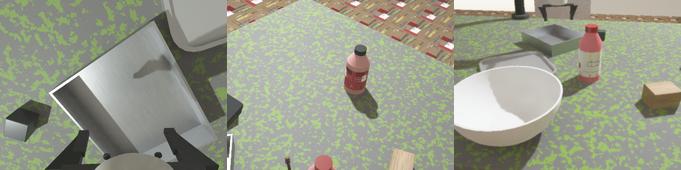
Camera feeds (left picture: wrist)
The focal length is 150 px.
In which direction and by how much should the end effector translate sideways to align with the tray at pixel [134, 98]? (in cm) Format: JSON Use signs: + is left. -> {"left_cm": -2.0}
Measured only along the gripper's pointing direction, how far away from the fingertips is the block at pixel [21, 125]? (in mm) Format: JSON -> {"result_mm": 53}
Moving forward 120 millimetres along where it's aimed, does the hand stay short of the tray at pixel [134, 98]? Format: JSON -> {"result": false}
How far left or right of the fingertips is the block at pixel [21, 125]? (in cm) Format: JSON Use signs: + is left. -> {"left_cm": 14.7}
